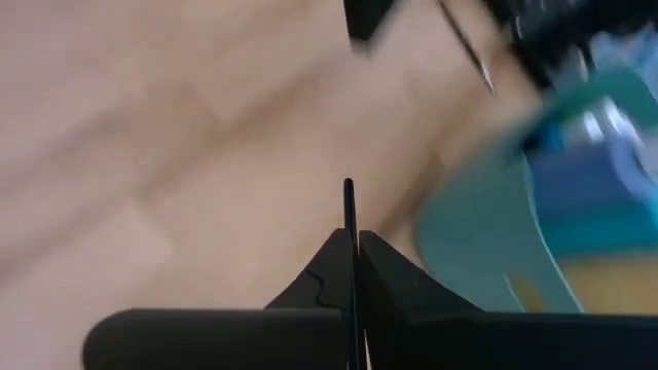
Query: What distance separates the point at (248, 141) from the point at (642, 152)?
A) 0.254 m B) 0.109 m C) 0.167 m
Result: A) 0.254 m
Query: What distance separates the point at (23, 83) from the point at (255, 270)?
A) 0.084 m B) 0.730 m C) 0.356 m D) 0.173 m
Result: D) 0.173 m
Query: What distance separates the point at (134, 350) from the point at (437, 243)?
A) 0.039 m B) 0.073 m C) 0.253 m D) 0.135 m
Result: C) 0.253 m
